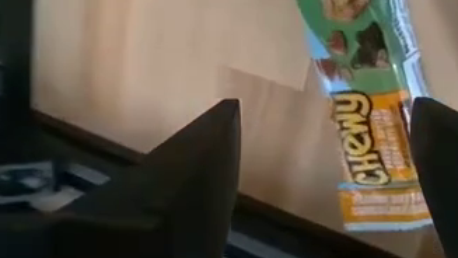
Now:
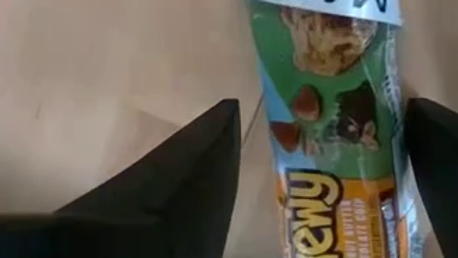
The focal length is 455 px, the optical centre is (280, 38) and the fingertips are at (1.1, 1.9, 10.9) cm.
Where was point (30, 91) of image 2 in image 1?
[160, 65]
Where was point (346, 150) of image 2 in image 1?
[369, 73]
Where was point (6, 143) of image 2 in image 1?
[150, 103]
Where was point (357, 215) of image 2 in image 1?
[385, 121]
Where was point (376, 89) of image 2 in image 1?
[383, 26]
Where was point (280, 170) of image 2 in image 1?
[327, 94]
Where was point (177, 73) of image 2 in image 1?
[254, 38]
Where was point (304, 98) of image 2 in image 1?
[335, 40]
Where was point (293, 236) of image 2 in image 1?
[343, 142]
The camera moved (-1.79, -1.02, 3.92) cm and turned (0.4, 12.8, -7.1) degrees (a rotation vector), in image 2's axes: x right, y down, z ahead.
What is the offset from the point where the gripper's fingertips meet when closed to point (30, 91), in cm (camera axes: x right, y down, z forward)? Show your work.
Match in image 1: (160, 65)
Lens distortion: small
Without the rotation = (160, 65) rotated by (-0.4, -12.8, 7.1) degrees = (40, 48)
Disparity in y = 48 - 91 = -43 px
Pixels from centre = 48 - 38 = 10 px
Depth = (focal length * move down - pixels from centre * move ahead) / disparity = (455 * (-1.02) - 10 * 3.92) / (-43) = (-464.1 - 39.2) / (-43) = -503.3 / (-43) = 11.7 cm
Right of the camera = (x - centre x) * depth / focal length = (30 - 280) * 11.7 / 455 = -6.4 cm
Down from the camera = (y - centre y) * depth / focal length = (91 - 38) * 11.7 / 455 = 1.4 cm
Offset = (right, down, depth) - fingertips = (-6.4, 1.4, 11.7) - (1.1, 1.9, 10.9) = (-7.5, -0.5, 0.8) cm
Between the fingers? no
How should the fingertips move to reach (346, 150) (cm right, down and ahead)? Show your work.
Match in image 1: (369, 73)
Lens distortion: small
Without the rotation = (369, 73) rotated by (-0.4, -12.8, 7.1) degrees = (261, 80)
Disparity in x = 261 - 346 = -85 px
Pixels from centre = 261 - 280 = -19 px
Depth = (focal length * move right - pixels from centre * move ahead) / disparity = (455 * (-1.79) - (-19) * 3.92) / (-85) = (-814.45 - (-74.48)) / (-85) = -739.97 / (-85) = 8.7 cm
Right of the camera = (x - centre x) * depth / focal length = (346 - 280) * 8.7 / 455 = 1.3 cm
Down from the camera = (y - centre y) * depth / focal length = (150 - 38) * 8.7 / 455 = 2.1 cm
Offset = (right, down, depth) - fingertips = (1.3, 2.1, 8.7) - (1.1, 1.9, 10.9) = (0.2, 0.2, -2.2) cm
Between the fingers? yes
